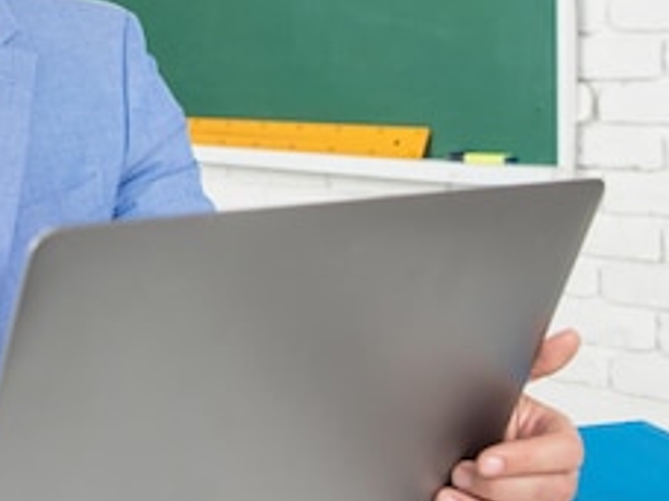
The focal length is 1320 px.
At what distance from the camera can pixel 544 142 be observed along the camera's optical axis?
242cm

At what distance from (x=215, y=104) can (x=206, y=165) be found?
0.16 m

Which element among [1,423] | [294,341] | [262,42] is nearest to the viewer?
[1,423]

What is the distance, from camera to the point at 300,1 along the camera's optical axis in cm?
289

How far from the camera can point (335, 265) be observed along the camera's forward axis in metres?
0.68

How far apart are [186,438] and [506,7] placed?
1.92 metres

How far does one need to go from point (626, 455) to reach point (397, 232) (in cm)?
45

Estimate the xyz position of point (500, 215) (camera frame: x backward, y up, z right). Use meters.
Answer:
(-0.77, 0.02, 0.09)

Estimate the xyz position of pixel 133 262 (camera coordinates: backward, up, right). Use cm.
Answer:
(-58, -1, -9)

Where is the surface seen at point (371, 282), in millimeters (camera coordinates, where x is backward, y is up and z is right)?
(-707, -17, 19)

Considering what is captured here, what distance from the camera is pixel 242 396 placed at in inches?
26.9

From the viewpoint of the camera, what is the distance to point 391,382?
77cm

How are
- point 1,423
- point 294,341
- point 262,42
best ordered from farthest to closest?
1. point 262,42
2. point 294,341
3. point 1,423

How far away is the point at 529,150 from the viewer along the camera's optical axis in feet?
8.01

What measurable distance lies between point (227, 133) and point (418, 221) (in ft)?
7.95

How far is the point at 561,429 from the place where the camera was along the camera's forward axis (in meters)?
0.92

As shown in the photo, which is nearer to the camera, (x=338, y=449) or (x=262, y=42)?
(x=338, y=449)

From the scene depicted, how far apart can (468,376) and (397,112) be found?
6.20 ft

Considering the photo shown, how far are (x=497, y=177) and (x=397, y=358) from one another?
1745 millimetres

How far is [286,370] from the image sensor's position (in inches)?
27.3

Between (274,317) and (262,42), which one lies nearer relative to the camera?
(274,317)

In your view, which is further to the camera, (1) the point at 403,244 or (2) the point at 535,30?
(2) the point at 535,30

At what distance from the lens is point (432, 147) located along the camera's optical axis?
103 inches
